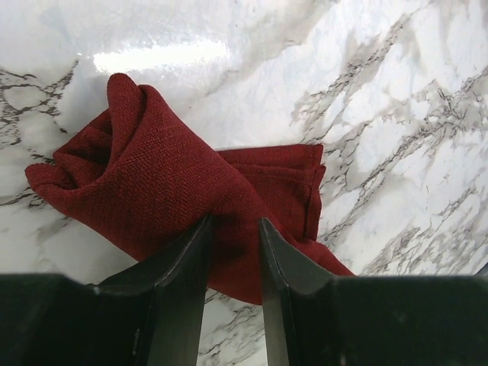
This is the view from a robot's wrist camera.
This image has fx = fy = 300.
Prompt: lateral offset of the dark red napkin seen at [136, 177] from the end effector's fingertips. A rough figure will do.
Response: From here, 4 centimetres to the left.

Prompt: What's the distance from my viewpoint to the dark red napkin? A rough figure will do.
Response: The depth is 11 centimetres.

